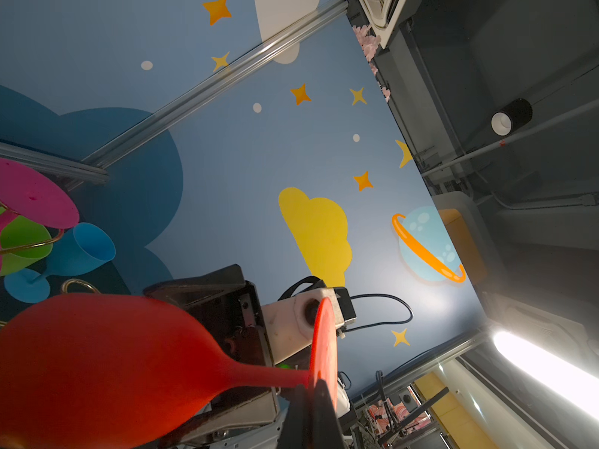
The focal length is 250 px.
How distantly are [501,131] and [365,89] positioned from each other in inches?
61.80

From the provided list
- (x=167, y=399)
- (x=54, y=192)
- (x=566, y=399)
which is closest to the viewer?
(x=167, y=399)

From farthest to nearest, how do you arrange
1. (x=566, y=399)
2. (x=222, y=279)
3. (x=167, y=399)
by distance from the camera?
(x=566, y=399) > (x=222, y=279) > (x=167, y=399)

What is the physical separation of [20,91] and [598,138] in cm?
320.3

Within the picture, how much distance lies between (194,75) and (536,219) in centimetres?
282.7

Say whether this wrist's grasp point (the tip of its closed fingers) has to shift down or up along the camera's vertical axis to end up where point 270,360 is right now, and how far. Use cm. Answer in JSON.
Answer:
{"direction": "down", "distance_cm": 3.6}

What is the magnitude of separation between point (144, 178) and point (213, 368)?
0.823 meters

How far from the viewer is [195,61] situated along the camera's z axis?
0.672m

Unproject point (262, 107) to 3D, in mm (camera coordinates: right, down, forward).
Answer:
(-109, -317, 782)

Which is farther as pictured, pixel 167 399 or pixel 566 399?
pixel 566 399

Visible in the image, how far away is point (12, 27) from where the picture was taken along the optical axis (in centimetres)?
42.8

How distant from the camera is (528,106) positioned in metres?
1.643

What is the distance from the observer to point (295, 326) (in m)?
0.200

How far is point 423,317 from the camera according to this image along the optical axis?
2.588 feet

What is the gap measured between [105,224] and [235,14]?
65.3 cm

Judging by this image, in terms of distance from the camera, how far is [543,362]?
55.0 cm

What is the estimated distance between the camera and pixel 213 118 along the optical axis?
78.5cm

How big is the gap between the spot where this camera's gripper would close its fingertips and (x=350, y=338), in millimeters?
782

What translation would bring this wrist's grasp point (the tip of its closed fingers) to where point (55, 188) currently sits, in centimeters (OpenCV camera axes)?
(-25.7, -9.4, 19.0)

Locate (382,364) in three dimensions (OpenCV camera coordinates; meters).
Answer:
(0.277, 0.438, 0.792)

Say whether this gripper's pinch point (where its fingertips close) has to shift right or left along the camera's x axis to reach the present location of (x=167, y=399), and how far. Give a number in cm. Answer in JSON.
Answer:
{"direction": "left", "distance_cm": 5.9}

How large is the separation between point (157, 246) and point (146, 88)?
0.403 m

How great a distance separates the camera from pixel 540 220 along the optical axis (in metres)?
2.151

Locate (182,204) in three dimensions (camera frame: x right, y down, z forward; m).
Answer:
(-0.355, -0.050, 0.792)

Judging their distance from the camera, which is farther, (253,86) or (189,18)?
(253,86)

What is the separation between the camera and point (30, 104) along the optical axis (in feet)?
1.791

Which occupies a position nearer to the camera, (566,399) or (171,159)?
(566,399)
